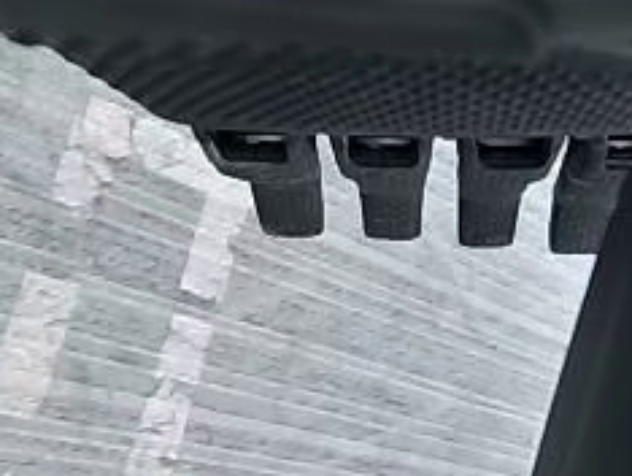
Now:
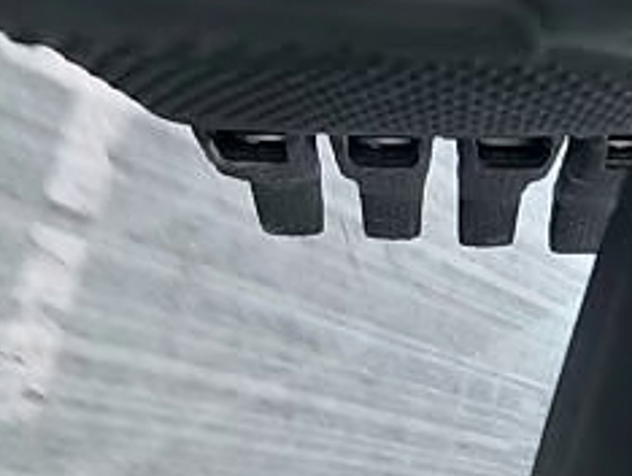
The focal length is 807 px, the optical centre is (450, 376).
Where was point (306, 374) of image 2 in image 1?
[395, 434]
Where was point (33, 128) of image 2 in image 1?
[170, 228]
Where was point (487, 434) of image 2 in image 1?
out of view
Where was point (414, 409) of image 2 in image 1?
[493, 461]
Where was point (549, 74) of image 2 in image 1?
on the gripper
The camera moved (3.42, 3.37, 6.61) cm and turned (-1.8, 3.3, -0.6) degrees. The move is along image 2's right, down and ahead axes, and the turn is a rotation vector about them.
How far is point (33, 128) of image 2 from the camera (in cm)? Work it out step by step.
In image 1: (170, 228)
Lens distortion: small
Without the rotation = (170, 228) rotated by (1.8, -3.3, 0.6) degrees = (117, 195)
Shift in x = 117 - 33 = 84 px
Pixels from centre = 117 - 450 = -333 px
Depth = (focal length * move right - pixels from centre * move ahead) / shift = (807 * 3.42 - (-333) * 6.61) / 84 = (2759.94 - (-2201.13)) / 84 = 4961.07 / 84 = 59.1 cm
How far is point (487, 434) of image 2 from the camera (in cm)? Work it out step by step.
In image 1: out of view, so can't triangulate
Depth by eye: about 101.5 cm
